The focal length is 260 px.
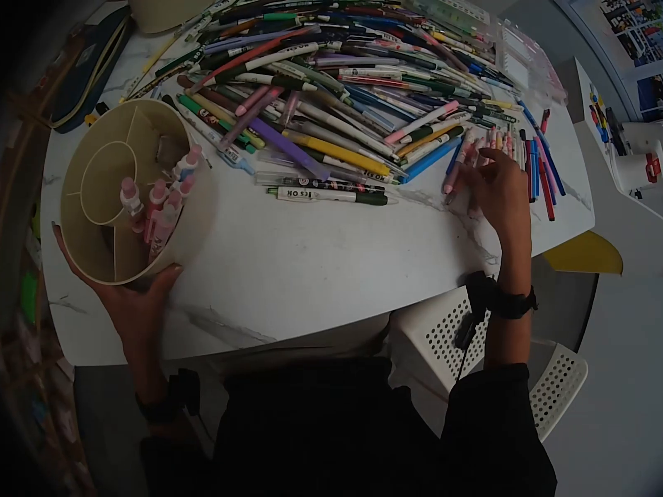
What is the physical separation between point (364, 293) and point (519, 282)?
185 mm

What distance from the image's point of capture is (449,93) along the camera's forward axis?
11.69 inches

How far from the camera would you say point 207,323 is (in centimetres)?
24.2

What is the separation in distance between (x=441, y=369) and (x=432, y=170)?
59.2cm

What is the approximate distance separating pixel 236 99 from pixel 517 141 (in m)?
0.436

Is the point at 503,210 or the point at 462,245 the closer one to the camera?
the point at 503,210

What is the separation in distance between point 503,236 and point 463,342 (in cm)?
52.3

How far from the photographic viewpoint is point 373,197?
271mm

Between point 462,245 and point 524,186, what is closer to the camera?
point 524,186

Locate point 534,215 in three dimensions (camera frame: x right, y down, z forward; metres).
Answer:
(0.354, -0.059, 0.341)

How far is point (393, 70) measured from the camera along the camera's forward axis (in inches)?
10.30

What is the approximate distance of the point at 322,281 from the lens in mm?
271

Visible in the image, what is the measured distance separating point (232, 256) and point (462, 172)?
0.973ft

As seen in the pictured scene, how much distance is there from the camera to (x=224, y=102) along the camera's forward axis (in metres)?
0.237

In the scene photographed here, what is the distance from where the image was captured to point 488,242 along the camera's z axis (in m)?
0.318

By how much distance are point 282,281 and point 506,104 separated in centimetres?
47.4

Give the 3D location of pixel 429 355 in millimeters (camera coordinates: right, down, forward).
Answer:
(262, 295, 615)

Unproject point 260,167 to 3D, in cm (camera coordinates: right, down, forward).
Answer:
(-7.7, -8.6, 25.6)

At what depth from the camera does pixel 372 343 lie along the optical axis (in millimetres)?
422

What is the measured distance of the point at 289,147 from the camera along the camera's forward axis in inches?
9.44
